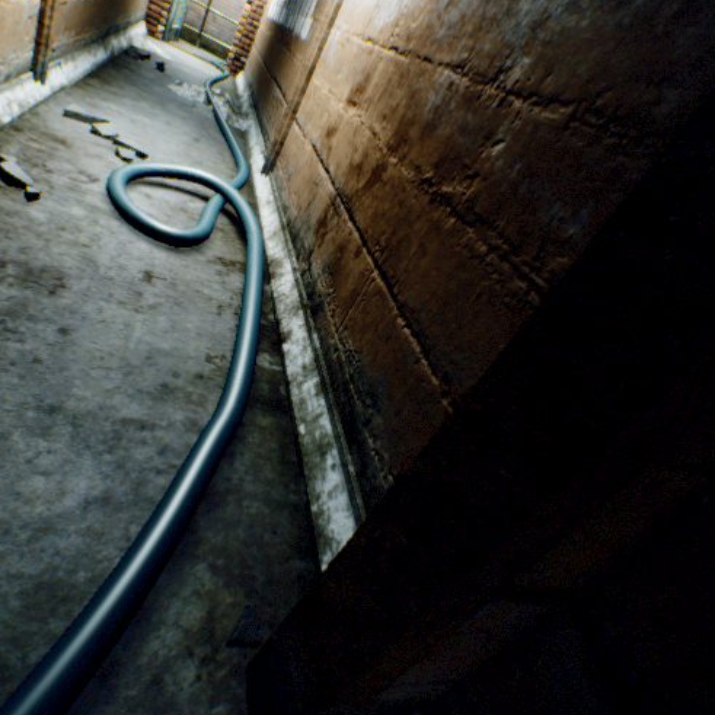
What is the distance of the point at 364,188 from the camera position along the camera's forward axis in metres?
1.90

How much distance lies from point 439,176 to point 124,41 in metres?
6.11

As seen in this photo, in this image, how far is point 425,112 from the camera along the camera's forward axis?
1591 millimetres

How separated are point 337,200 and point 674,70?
1495 mm

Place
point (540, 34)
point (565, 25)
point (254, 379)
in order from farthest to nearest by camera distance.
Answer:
1. point (254, 379)
2. point (540, 34)
3. point (565, 25)

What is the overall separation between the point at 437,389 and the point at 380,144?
116cm

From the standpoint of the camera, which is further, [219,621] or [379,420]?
[379,420]

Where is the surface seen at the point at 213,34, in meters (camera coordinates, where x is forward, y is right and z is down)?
(10.93, -3.67, -8.23)

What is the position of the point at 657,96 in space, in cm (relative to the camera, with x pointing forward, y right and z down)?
(85, 54, -48)

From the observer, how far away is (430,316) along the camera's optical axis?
4.28 ft

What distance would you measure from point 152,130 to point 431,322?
11.1 feet

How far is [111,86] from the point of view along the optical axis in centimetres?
391

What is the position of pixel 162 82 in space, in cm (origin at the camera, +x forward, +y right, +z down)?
(494, -224, -316)

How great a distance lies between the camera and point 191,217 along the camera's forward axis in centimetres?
265

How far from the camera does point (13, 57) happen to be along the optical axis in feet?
7.92

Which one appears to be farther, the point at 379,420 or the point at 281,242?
the point at 281,242

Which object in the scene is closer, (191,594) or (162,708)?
(162,708)

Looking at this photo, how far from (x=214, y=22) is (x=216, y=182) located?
11101mm

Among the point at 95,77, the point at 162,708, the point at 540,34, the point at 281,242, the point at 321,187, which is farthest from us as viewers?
the point at 95,77

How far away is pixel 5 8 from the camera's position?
212 cm

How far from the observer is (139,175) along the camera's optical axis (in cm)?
257

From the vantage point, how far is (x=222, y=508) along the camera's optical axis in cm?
134

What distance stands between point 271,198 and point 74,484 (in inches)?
98.9
